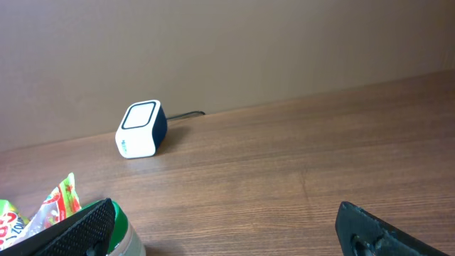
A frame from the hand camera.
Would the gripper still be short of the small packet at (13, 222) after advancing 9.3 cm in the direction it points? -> yes
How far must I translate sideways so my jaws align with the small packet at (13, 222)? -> left 0.304 m
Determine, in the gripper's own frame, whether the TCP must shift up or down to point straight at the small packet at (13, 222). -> down
